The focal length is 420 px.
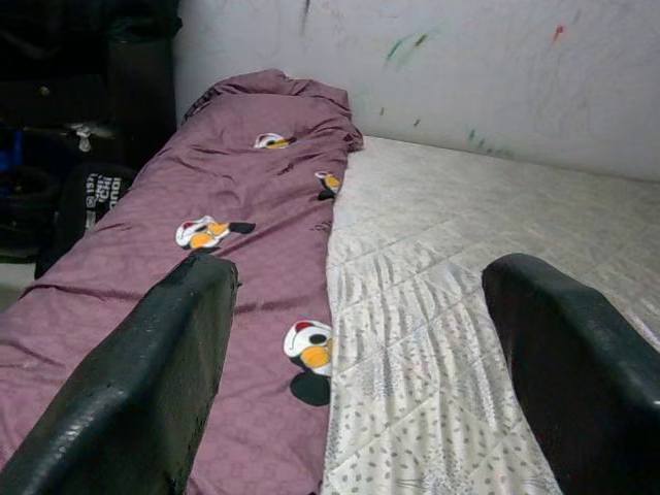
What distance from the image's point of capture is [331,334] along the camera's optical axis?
60.3 centimetres

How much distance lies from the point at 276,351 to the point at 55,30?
83.4 centimetres

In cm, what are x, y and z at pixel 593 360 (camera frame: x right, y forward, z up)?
(4.0, 6.4, -1.8)

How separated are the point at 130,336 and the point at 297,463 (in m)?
0.420

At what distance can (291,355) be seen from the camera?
54.6 cm

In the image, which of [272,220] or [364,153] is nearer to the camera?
[272,220]

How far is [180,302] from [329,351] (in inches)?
20.34

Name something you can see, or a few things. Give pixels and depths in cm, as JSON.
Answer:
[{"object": "mattress", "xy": [433, 236], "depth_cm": 88.2}]

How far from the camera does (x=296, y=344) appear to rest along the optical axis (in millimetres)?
562

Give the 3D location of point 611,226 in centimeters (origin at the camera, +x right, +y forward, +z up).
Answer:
(70.0, 104.8, 3.8)

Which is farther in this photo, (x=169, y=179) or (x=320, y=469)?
(x=169, y=179)

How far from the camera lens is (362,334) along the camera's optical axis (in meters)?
0.623

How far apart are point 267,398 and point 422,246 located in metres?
0.470

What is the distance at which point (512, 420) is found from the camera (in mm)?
532

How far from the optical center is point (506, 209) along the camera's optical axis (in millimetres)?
1038

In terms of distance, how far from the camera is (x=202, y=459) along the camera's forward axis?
0.416 meters

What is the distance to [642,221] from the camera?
3.642 ft

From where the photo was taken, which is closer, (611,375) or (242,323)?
(611,375)
